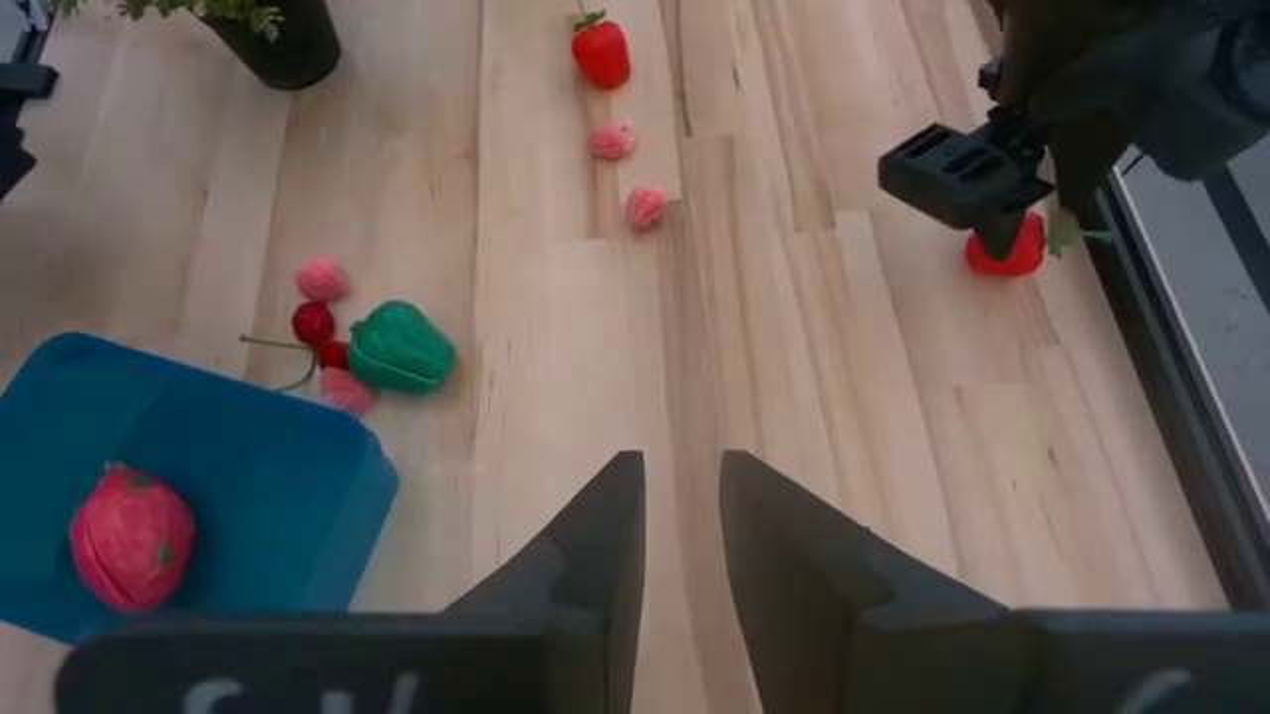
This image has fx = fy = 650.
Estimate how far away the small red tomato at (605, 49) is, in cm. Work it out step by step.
Actual size ≈ 3.6 cm
Opposite edges: (574, 54), (625, 46)
Size in pixels = sqrt((625 - 574)^2 + (54 - 46)^2) = 52 px
Distance from the camera = focal length * actual size / size in pixels = 650 * 3.6 / 52 = 45.0 cm
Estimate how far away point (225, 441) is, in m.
0.370
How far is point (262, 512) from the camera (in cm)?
35.4
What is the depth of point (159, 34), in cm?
49.6
